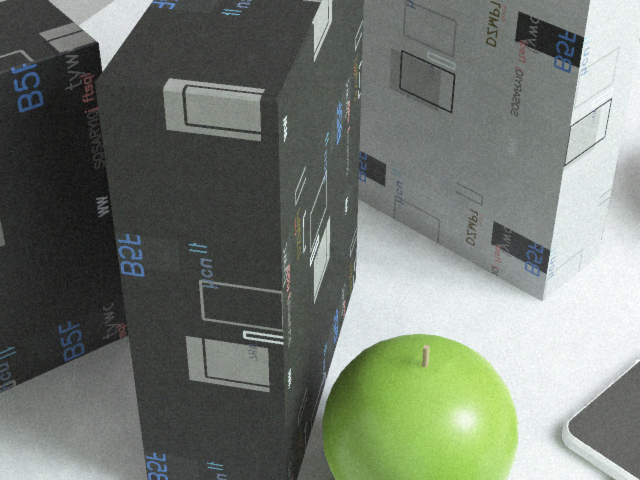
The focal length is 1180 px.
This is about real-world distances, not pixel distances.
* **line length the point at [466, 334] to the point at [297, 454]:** 12.8 centimeters.
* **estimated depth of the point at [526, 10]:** 54.0 centimeters.
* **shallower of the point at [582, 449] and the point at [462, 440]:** The point at [462, 440].
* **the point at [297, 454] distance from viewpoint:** 51.7 centimeters.
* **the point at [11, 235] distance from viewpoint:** 52.3 centimeters.
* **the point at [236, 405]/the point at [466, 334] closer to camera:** The point at [236, 405].
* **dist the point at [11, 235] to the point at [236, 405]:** 13.2 centimeters.
